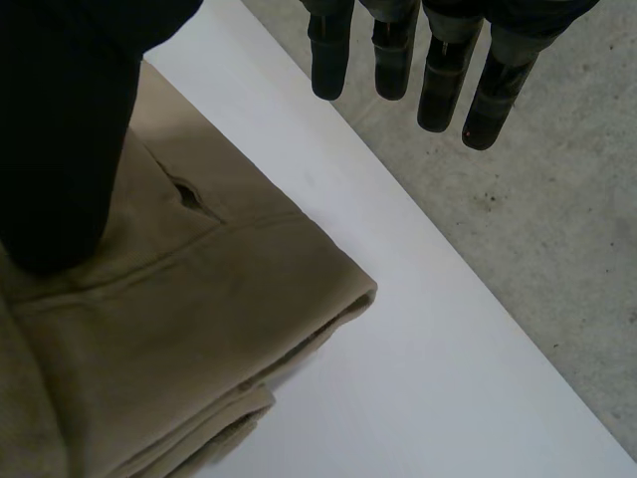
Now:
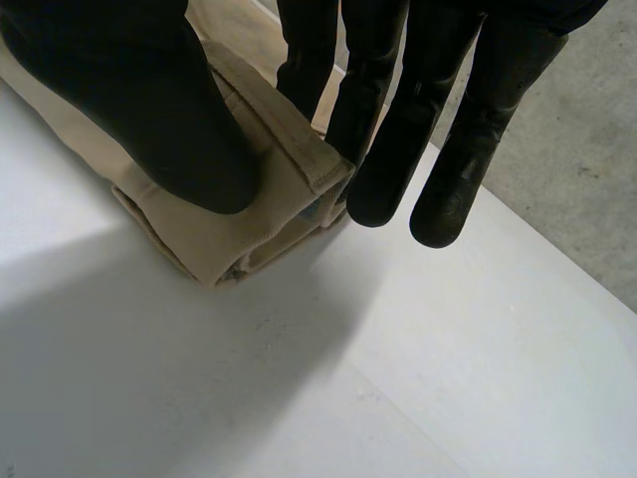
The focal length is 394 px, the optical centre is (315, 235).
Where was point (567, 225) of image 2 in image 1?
[606, 381]
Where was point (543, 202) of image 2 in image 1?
[578, 344]
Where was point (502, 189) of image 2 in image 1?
[526, 315]
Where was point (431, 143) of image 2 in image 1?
[447, 241]
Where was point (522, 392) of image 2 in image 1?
out of view
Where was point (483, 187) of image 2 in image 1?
[502, 309]
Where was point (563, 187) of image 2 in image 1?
[607, 332]
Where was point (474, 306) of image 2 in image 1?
out of view
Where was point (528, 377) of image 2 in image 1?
out of view
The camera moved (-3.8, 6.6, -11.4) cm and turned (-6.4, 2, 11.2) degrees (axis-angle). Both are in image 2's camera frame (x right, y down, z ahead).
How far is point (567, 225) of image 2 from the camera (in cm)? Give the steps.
Same point in image 1: (606, 381)
Lens distortion: small
Corrected for the turn = (606, 381) rotated by (6.4, -2, -11.2) degrees = (596, 276)
Parallax in y = 276 - 225 = 51 px
Pixels from centre = 276 - 235 = 41 px
Depth = (focal length × move down - pixels from centre × move ahead) / parallax = (394 × 6.6 - 41 × (-11.4)) / 51 = (2600.4 - (-467.4)) / 51 = 3067.8 / 51 = 60.2 cm
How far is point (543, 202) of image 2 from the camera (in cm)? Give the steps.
Same point in image 1: (578, 344)
Lens distortion: small
Corrected for the turn = (578, 344) rotated by (6.4, -2, -11.2) degrees = (566, 247)
Parallax in y = 247 - 202 = 45 px
Pixels from centre = 247 - 235 = 12 px
Depth = (focal length × move down - pixels from centre × move ahead) / parallax = (394 × 6.6 - 12 × (-11.4)) / 45 = (2600.4 - (-136.8)) / 45 = 2737.2 / 45 = 60.8 cm
